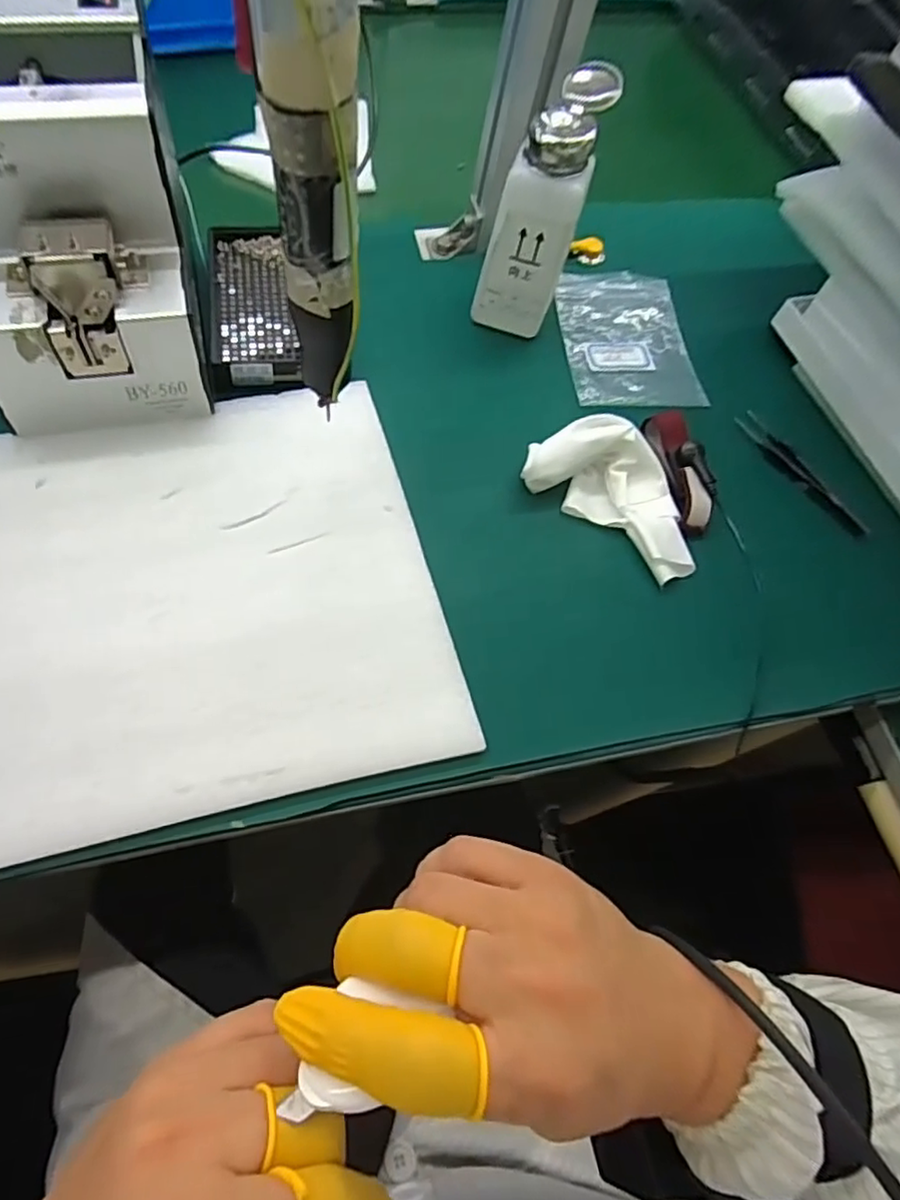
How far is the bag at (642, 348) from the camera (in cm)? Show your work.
Edge pixels: (560, 276), (709, 404)
Physical size ≈ 15.0 cm
Size in pixels = √((709 − 560)² + (404 − 276)²) = 196 px
Focal length ≈ 610 px
Depth = focal length × physical size / size in pixels = 610 × 15.0 / 196 = 46.7 cm
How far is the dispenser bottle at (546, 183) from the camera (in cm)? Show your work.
Edge pixels: (592, 60), (501, 333)
Physical size ≈ 19.3 cm
Size in pixels = √((592 − 501)² + (333 − 60)²) = 288 px
Depth = focal length × physical size / size in pixels = 610 × 19.3 / 288 = 40.9 cm
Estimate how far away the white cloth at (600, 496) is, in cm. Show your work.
Edge pixels: (528, 448), (695, 569)
Physical size ≈ 13.0 cm
Size in pixels = √((695 − 528)² + (569 − 448)²) = 206 px
Depth = focal length × physical size / size in pixels = 610 × 13.0 / 206 = 38.5 cm
